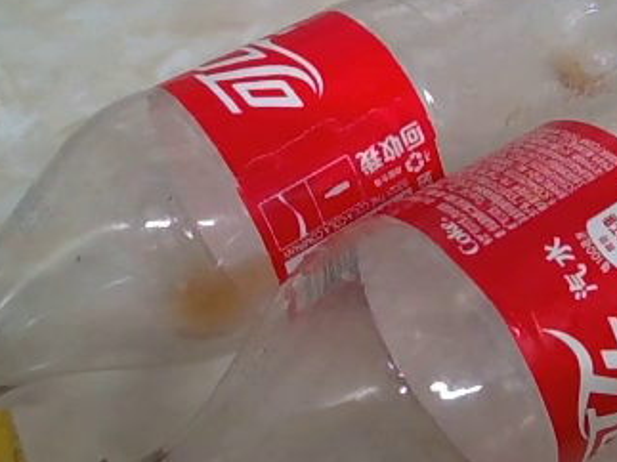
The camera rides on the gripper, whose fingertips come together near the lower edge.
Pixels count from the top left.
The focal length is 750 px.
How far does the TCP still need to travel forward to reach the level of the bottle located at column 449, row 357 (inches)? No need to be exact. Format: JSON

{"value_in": 1}

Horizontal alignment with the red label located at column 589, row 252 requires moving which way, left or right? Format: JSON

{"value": "right"}

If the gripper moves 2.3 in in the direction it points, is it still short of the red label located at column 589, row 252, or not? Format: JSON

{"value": false}

